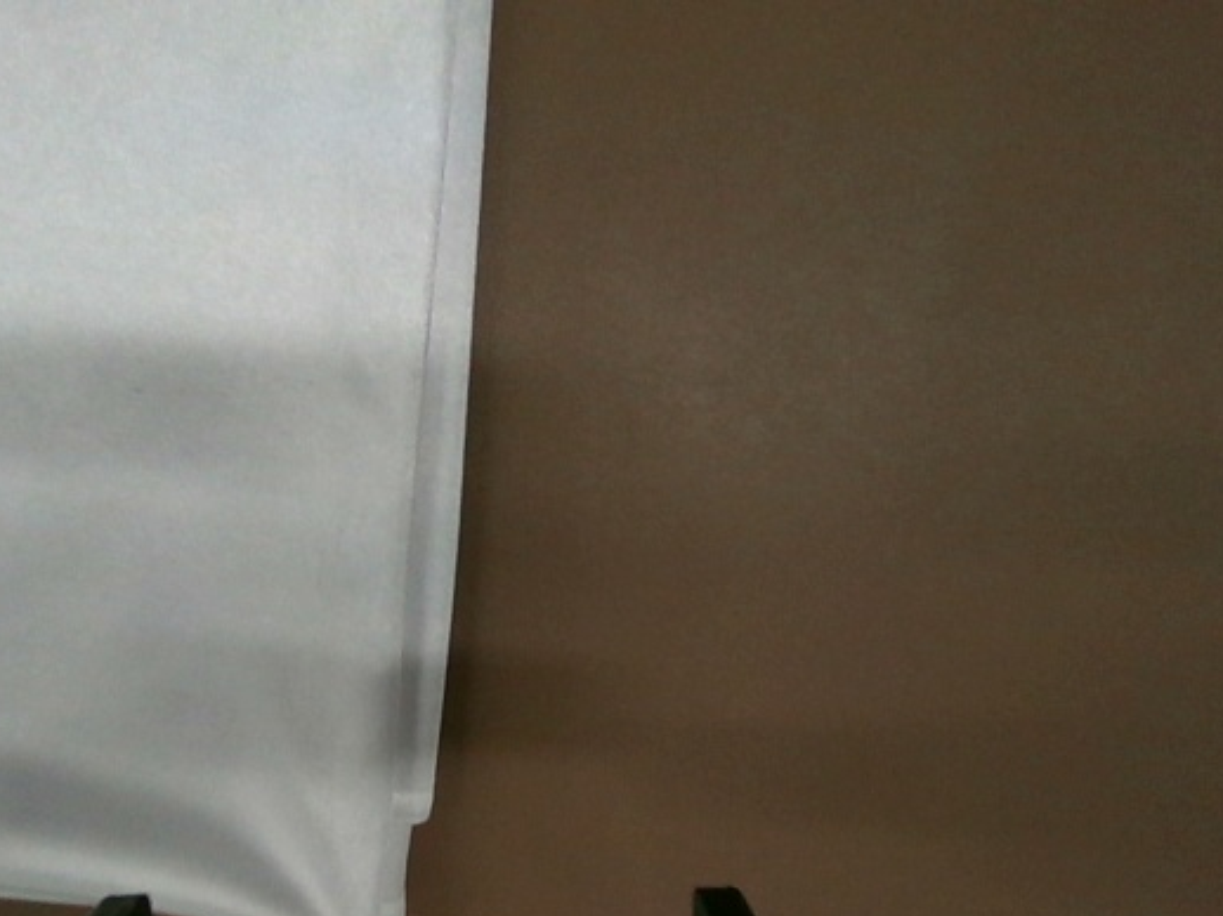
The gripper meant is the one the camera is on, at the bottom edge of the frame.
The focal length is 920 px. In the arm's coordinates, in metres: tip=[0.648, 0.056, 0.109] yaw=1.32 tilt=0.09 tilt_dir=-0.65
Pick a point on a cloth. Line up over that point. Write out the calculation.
Cloth: pixel (100, 282)
Where the gripper would land: (458, 701)
Offset right in the image ≈ -0.095 m
Offset up in the image ≈ 0.121 m
Image right, in the arm's axes = (cos(yaw), sin(yaw)) = (cos(1.32), sin(1.32)) = (0.248, 0.969)
Image up, in the arm's axes = (-sin(yaw), cos(yaw)) = (-0.969, 0.248)
Move = offset right * image right + offset up * image up = -0.095 * (0.248, 0.969) + 0.121 * (-0.969, 0.248) = (-0.141, -0.062) m
Target = tip + move = (0.648, 0.056) + (-0.141, -0.062) = (0.507, -0.006) m
Distance to move = sqrt((-0.141)^2 + (-0.062)^2) = 0.154 m
Lined up before moving (within 0.02 m)? 0.154 >= 0.02, so no
